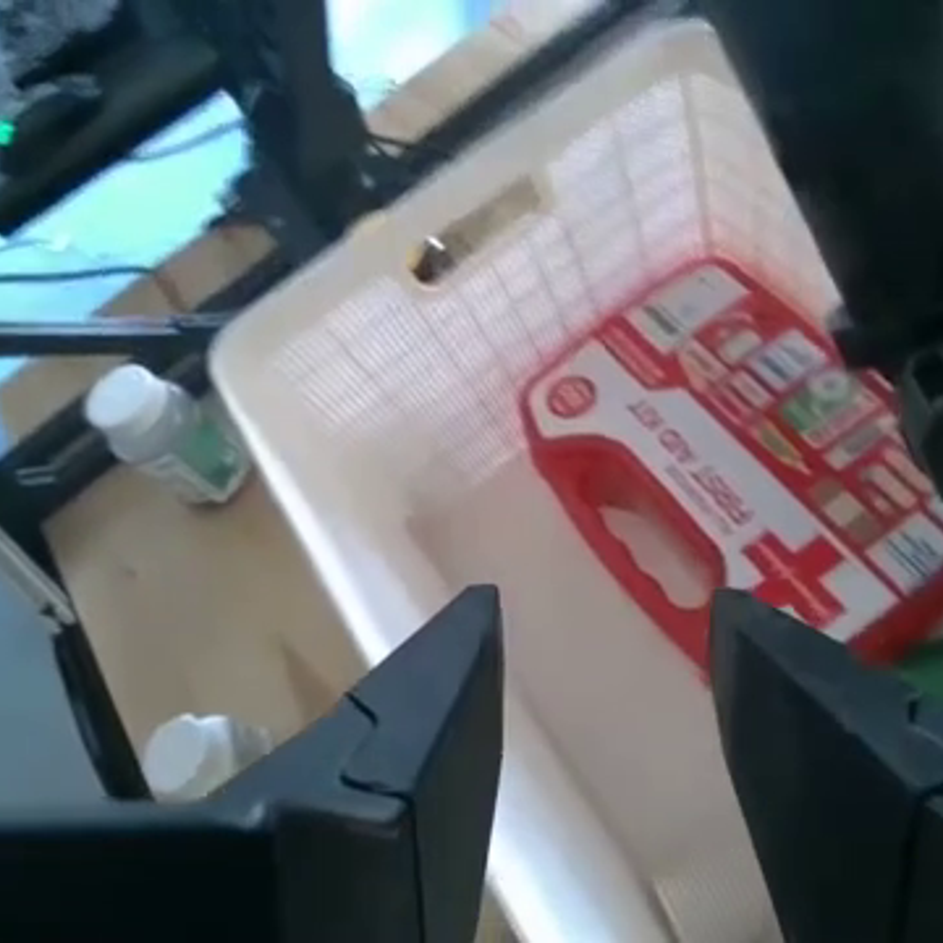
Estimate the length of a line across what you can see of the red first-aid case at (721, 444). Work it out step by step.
Physical size ≈ 24.6 cm
Edge pixels: (615, 312), (892, 658)
Apparent size = √((892 − 615)² + (658 − 312)²) = 443 px
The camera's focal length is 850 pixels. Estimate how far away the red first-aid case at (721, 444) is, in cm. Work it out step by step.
Depth = focal length × physical size / apparent size = 850 × 24.6 / 443 = 47.2 cm
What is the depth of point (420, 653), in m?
0.084
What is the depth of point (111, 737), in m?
0.576
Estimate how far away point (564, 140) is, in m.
0.438
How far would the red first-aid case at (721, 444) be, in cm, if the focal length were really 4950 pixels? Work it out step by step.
Depth = focal length × physical size / apparent size = 4950 × 24.6 / 443 = 274.9 cm
